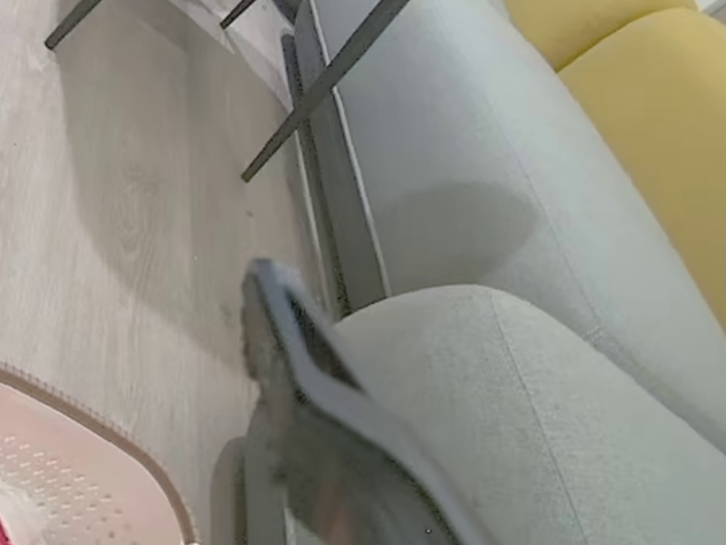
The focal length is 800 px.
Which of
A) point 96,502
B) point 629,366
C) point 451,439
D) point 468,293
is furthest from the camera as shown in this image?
point 629,366

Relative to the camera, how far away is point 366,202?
1.279m

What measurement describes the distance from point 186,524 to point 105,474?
2.69 inches

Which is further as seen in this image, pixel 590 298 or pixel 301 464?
pixel 590 298

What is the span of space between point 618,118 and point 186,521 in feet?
5.450

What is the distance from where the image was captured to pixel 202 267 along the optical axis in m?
1.025

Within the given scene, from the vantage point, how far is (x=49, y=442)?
0.546m

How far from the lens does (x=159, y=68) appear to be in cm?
122.9

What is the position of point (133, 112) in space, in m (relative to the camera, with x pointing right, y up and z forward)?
(-0.320, 0.230, 1.092)

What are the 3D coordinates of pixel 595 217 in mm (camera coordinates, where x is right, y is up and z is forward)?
(302, 80, 1215)

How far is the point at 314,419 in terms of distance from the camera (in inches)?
3.59

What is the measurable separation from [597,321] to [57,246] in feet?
1.985

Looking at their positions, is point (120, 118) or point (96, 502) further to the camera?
point (120, 118)

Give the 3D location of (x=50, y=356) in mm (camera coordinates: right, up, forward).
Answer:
(-294, -86, 729)

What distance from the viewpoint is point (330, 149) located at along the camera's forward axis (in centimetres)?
142.3

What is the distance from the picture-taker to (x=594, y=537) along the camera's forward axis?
2.027ft

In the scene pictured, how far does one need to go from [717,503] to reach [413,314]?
0.911ft

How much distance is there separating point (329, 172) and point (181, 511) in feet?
2.943

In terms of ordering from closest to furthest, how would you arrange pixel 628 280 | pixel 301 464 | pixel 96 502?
1. pixel 301 464
2. pixel 96 502
3. pixel 628 280

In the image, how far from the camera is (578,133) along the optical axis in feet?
5.012

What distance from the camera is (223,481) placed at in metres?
0.841

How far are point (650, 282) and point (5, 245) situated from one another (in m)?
0.862

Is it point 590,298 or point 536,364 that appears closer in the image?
point 536,364
